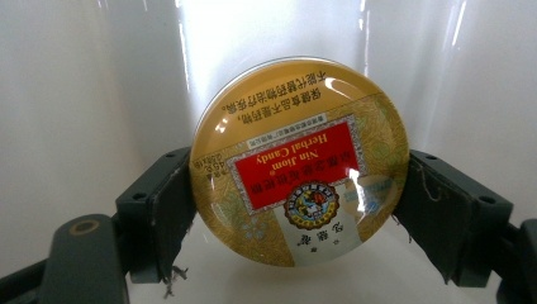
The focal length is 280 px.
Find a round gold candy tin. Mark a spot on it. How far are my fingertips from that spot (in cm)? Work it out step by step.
Where the fingertips would meet: at (289, 167), depth ≈ 11.2 cm
Round gold candy tin: at (299, 155), depth ≈ 7.9 cm
Forward = object depth - fingertip depth = 7.9 - 11.2 = -3.3 cm
Right of the fingertips ≈ 0.0 cm
Down from the fingertips ≈ -0.6 cm
Straight-line distance = sqrt(forward^2 + right^2 + down^2) = sqrt((-3.3)^2 + 0.0^2 + (-0.6)^2) = 3.4 cm
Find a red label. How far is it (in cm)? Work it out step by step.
Location: (315, 157)
Opposite edges: (244, 186), (353, 146)
Size in the image = sqrt((353 - 244)^2 + (186 - 146)^2) = 116 px
Physical size ≈ 3.4 cm
Distance = focal length * physical size / size in the image = 280 * 3.4 / 116 = 8.2 cm
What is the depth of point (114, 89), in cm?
12.6
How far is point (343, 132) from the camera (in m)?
0.078
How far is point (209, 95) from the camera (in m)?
0.130
